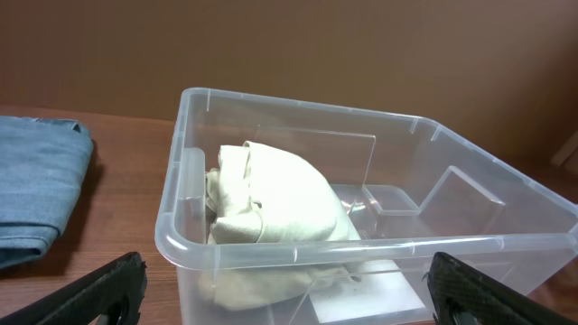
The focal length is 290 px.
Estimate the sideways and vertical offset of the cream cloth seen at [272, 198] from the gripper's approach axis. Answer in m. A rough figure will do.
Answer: 0.02 m left; 0.08 m down
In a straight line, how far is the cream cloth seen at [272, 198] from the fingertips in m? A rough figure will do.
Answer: 0.19 m
